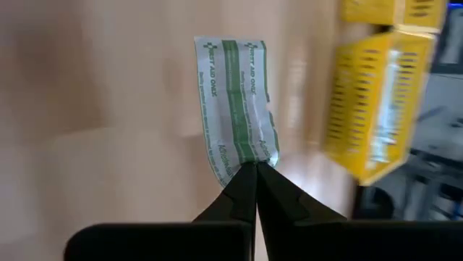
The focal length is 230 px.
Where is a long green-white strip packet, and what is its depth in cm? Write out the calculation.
Pixel: (239, 126)
Edges: (202, 113), (266, 104)
Apparent size = √((266 - 202)² + (113 - 104)²) = 65 px
Physical size ≈ 3.1 cm
Depth = focal length · physical size / apparent size = 230 · 3.1 / 65 = 11.0 cm
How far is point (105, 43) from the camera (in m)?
0.12
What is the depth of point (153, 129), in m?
0.15
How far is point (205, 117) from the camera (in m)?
0.11
